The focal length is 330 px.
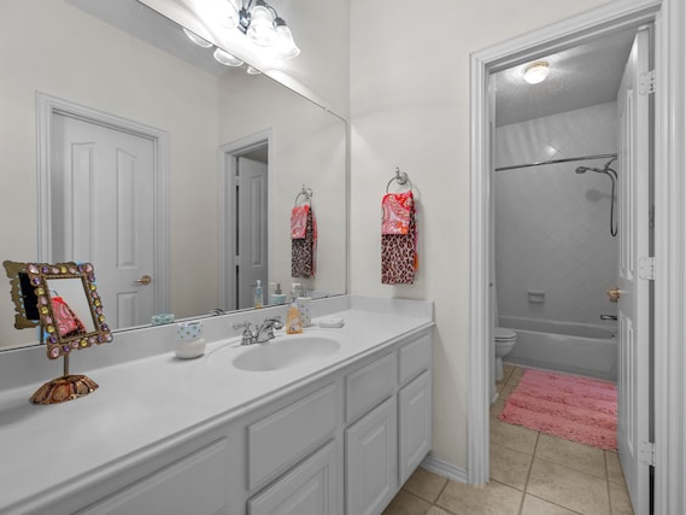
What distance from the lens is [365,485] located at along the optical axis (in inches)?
45.5

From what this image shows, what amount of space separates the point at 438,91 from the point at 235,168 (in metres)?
1.09

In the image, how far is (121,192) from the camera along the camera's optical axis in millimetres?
1090

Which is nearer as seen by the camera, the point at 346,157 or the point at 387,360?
the point at 387,360

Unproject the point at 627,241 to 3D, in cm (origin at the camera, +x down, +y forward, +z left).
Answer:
(-7, 147, -131)

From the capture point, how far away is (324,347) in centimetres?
135

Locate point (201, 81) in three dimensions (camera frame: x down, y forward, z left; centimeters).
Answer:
(-70, 131, 56)

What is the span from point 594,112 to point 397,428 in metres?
3.59

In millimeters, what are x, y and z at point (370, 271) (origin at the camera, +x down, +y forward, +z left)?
(85, 1923, -166)

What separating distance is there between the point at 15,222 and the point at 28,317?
0.29 metres

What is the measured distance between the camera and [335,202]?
194 cm

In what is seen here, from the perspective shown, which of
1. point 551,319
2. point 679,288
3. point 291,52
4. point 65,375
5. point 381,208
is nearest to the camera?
point 65,375

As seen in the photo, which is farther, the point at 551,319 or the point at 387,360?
the point at 551,319

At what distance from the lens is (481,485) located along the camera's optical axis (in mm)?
1546

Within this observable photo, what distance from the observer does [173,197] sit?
123 centimetres

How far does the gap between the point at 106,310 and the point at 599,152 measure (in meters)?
4.09

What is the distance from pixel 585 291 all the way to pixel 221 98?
12.0 feet

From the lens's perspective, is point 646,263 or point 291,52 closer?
point 646,263

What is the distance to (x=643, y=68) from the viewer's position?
1.27 meters

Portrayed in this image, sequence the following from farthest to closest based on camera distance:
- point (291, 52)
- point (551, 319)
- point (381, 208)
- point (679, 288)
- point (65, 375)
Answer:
point (551, 319) → point (381, 208) → point (291, 52) → point (679, 288) → point (65, 375)

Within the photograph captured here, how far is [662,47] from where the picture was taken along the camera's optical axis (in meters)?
1.16

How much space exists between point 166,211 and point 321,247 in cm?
86

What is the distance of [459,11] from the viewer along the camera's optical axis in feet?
5.27
